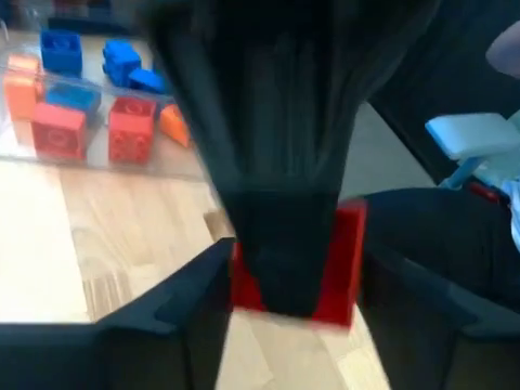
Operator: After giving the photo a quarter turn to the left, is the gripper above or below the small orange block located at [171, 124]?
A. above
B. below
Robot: A. above
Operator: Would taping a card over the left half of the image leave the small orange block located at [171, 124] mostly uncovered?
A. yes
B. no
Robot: B. no
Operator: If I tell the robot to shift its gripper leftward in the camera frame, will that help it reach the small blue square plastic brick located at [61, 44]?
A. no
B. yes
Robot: B. yes
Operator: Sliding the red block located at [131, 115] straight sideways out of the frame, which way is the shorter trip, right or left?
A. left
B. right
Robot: A. left
